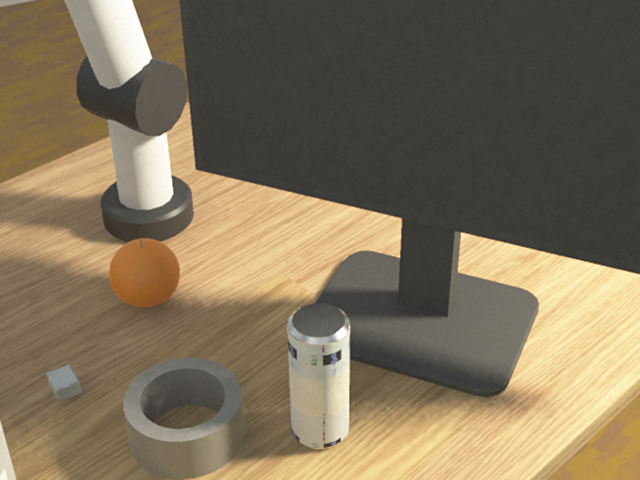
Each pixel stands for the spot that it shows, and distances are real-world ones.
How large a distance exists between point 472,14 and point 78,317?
522 mm

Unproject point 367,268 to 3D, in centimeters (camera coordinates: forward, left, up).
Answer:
(113.2, -5.2, -3.1)

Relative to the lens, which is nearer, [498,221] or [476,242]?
[498,221]

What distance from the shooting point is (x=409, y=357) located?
1.015 meters

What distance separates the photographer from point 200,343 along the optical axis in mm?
1049

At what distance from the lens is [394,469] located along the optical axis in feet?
2.991

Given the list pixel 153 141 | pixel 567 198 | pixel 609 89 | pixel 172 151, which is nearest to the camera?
pixel 609 89

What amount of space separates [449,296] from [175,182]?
0.379 metres

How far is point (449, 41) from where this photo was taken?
0.878 m

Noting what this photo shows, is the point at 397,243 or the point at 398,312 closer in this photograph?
the point at 398,312

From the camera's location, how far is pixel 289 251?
3.860ft

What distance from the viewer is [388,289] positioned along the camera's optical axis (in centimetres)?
110.2

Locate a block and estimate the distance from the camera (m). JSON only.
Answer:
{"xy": [64, 383], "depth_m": 0.981}

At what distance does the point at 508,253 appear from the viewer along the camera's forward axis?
1.169 metres

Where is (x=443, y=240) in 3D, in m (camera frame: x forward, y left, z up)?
(1.011, -0.122, 0.000)

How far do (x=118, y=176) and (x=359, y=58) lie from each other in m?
0.376

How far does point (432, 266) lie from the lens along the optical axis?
3.393ft

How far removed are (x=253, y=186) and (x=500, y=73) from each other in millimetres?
482
